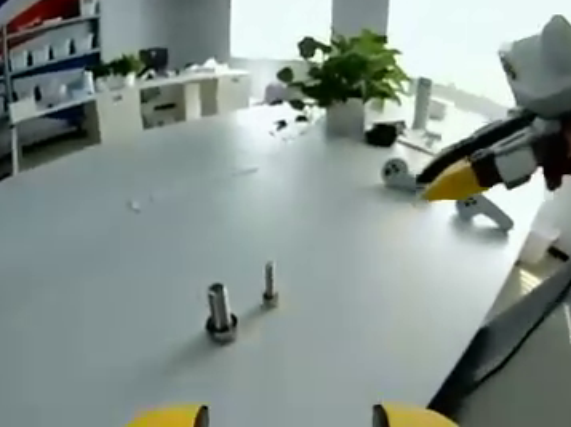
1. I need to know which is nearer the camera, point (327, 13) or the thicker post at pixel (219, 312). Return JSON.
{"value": "thicker post at pixel (219, 312)"}
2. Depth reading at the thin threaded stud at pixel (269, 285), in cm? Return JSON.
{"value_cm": 39.7}
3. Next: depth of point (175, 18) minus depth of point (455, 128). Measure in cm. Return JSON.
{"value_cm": 346.2}
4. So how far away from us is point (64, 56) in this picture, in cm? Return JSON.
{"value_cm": 397.7}
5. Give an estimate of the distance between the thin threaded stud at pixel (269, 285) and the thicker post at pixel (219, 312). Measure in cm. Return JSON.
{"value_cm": 8.3}
